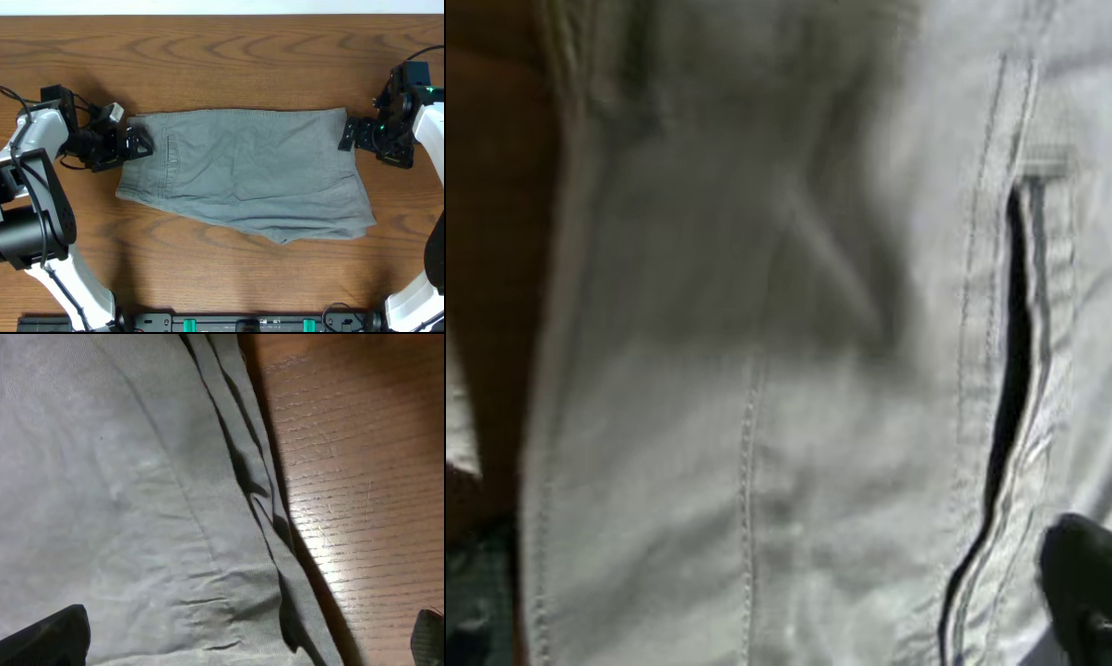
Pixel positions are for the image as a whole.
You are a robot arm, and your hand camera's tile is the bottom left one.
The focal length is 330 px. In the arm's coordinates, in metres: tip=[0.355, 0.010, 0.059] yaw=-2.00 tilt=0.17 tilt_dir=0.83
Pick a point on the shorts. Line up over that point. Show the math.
Shorts: at (82, 485)
Spot straight below the gripper: (275, 531)
Error right in the picture ≈ -0.104 m
Error up in the picture ≈ 0.017 m
Picture right, in the arm's axes = (cos(yaw), sin(yaw)) = (cos(-2.00), sin(-2.00)) = (-0.416, -0.909)
Picture up, in the arm's axes = (-sin(yaw), cos(yaw)) = (0.909, -0.416)
Move = error right · picture right + error up · picture up = -0.104 · (-0.416, -0.909) + 0.017 · (0.909, -0.416) = (0.059, 0.087) m
Target = tip + move = (0.355, 0.010) + (0.059, 0.087) = (0.414, 0.097) m
Length of the move = √(0.059² + 0.087²) = 0.105 m
Lined up already (within 0.02 m)? 0.105 ≥ 0.02, so no
